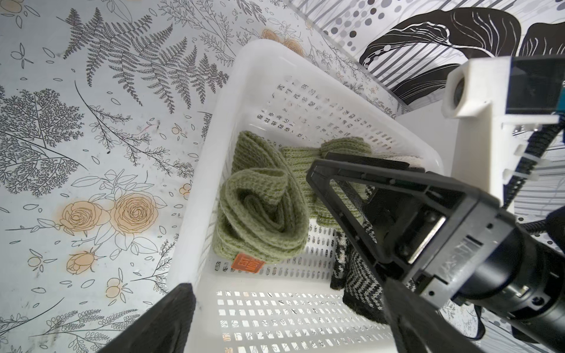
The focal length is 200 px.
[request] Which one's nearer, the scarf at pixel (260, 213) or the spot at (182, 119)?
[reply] The scarf at pixel (260, 213), by the look of it.
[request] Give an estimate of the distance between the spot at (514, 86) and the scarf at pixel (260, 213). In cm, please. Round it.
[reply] The distance is about 19 centimetres.
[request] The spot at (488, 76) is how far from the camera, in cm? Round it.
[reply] About 13 centimetres.
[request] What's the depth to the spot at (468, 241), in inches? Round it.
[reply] It's roughly 4 inches from the lens.
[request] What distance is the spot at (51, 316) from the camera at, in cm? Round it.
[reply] 17 centimetres or so.
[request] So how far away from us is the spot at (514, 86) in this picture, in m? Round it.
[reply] Its depth is about 0.12 metres.
